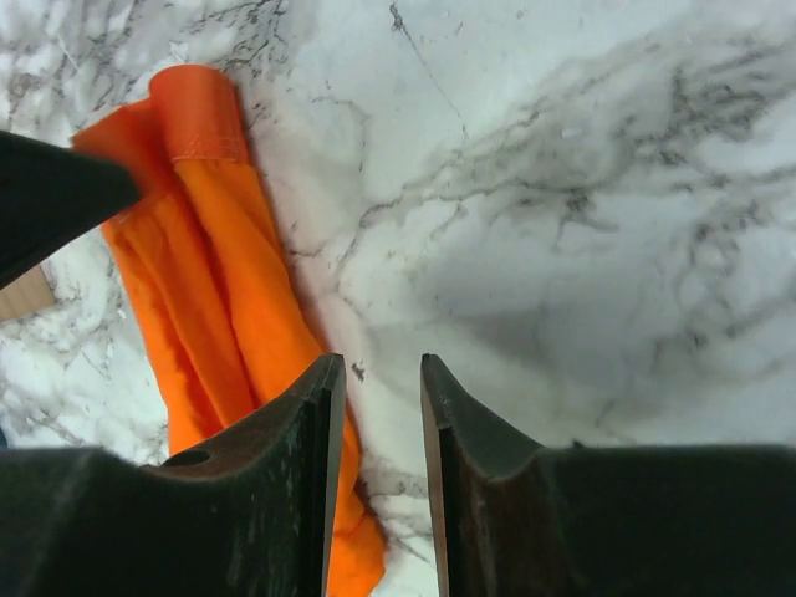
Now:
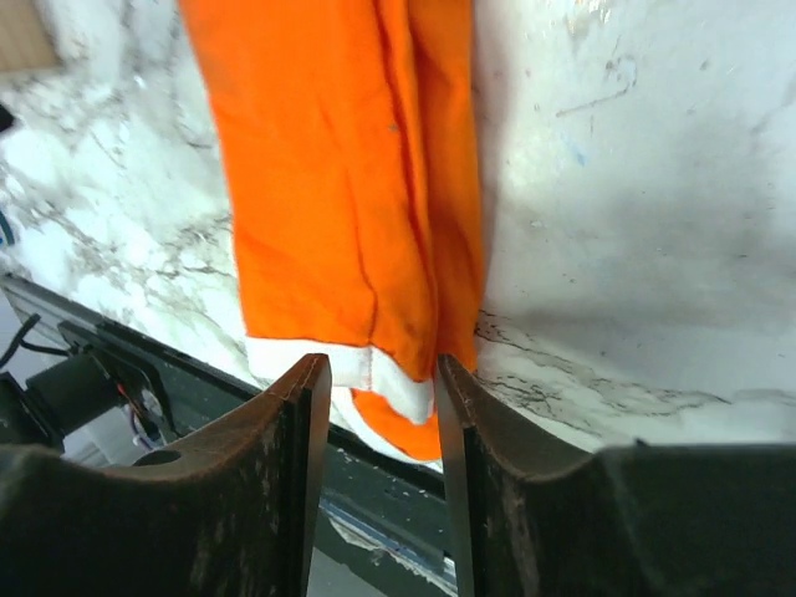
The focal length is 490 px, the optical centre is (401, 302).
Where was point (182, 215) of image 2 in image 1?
[161, 414]
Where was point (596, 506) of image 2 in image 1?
on the gripper
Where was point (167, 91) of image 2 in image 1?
hidden
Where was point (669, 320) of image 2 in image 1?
hidden
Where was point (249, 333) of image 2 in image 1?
hidden
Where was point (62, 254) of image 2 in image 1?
hidden
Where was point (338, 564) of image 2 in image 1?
out of view
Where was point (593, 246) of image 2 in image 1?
hidden
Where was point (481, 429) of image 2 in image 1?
on the gripper
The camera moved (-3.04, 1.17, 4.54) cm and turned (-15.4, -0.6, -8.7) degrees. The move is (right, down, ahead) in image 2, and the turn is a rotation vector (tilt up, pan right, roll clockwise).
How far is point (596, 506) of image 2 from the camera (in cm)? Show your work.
Match in image 1: it moves with the camera, so can't triangulate
Depth ≈ 3.5 cm
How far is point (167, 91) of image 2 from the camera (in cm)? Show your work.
Match in image 1: hidden, so can't triangulate
Depth ≈ 21.7 cm
